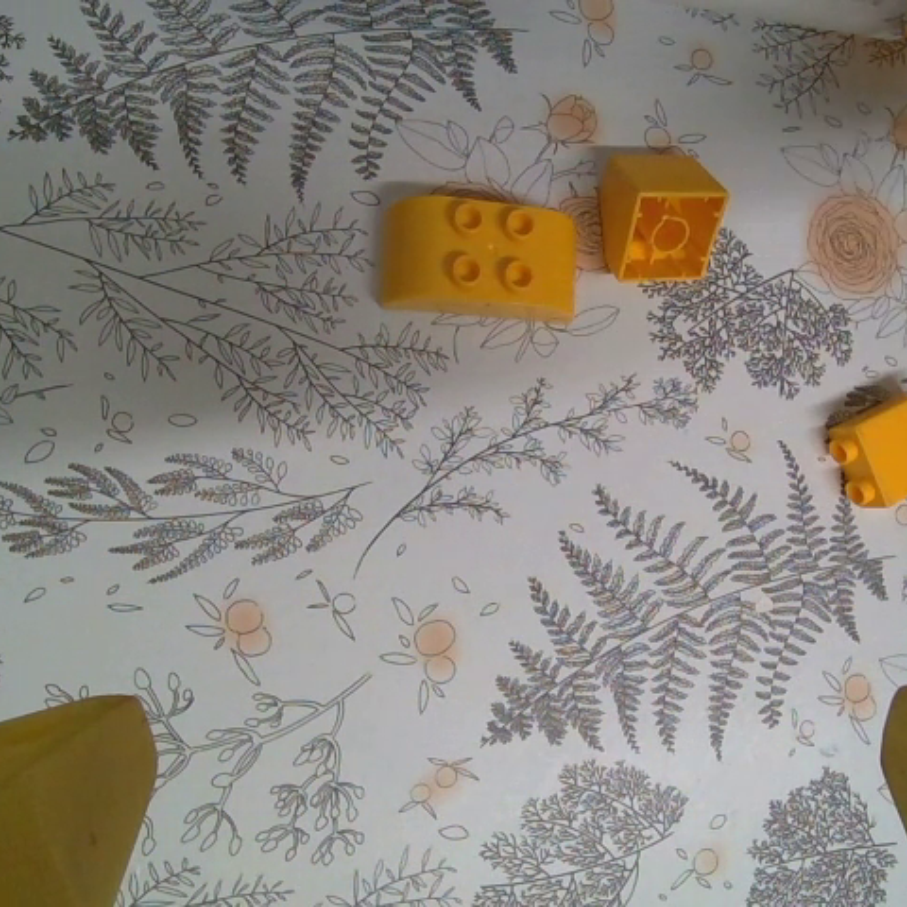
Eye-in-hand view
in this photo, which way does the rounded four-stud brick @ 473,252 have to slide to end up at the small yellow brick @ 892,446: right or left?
Right.

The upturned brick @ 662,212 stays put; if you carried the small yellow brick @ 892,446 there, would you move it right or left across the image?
Left.

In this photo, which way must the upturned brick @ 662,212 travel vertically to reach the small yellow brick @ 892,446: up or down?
Down.

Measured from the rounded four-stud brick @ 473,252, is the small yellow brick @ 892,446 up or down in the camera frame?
Down.

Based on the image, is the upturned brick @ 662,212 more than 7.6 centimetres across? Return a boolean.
False

